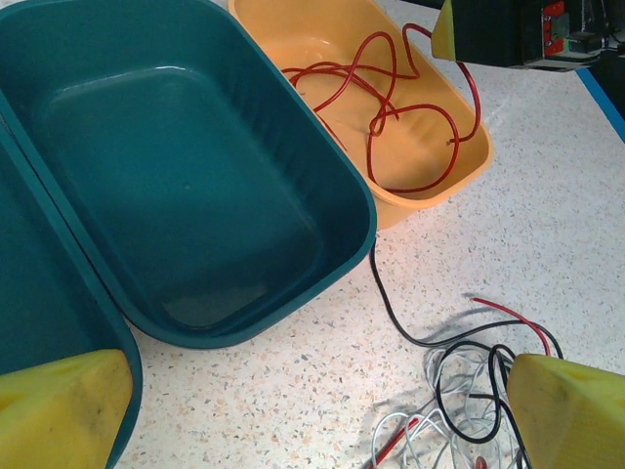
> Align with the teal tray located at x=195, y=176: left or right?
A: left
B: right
A: left
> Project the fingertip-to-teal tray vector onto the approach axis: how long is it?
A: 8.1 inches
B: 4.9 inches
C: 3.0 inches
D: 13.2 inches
A: 8.1 inches
